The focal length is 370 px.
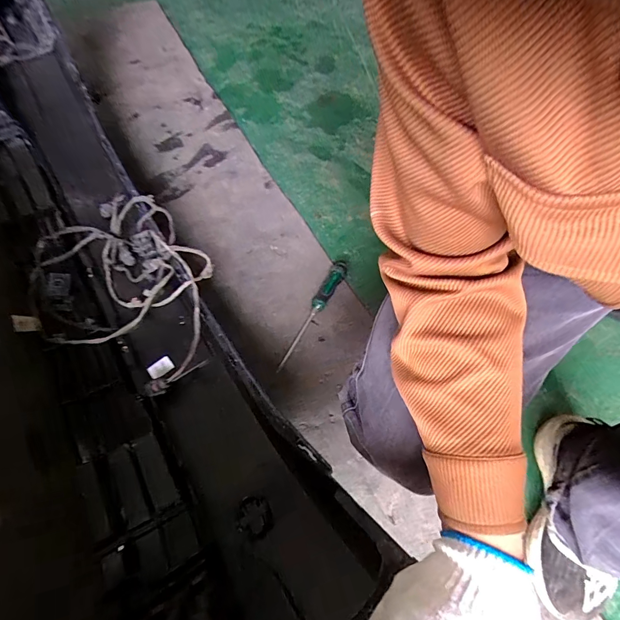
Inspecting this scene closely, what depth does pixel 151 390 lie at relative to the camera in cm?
63.7

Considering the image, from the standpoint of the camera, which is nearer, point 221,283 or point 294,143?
point 221,283

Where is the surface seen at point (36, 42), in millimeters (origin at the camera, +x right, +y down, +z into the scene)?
(-651, -636, 898)

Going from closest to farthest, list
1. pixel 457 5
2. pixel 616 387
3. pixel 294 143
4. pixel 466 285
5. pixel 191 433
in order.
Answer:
1. pixel 457 5
2. pixel 466 285
3. pixel 191 433
4. pixel 616 387
5. pixel 294 143

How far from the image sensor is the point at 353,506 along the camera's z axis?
42.6 cm

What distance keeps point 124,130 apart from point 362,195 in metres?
0.637

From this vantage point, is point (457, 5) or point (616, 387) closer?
point (457, 5)

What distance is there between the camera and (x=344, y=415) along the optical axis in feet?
1.433

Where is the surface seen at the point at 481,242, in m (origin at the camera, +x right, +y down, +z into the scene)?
(0.136, -0.053, 0.294)

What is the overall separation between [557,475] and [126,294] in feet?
2.664

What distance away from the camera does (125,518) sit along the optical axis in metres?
0.526

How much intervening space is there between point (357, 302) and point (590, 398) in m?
0.459

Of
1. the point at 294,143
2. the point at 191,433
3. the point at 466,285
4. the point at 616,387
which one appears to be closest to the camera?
the point at 466,285

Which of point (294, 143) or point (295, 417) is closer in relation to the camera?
point (295, 417)

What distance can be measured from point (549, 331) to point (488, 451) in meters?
0.163

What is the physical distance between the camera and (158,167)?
95.1 centimetres

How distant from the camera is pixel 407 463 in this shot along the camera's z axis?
0.400 meters

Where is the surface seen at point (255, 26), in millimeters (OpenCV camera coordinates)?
(-193, -1009, 1338)

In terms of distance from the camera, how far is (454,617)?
0.776ft

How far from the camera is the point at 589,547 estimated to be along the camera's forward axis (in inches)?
18.51

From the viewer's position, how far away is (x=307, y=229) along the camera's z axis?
0.864m

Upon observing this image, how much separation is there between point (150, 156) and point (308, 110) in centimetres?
46.6

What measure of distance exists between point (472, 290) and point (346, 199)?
0.662 metres
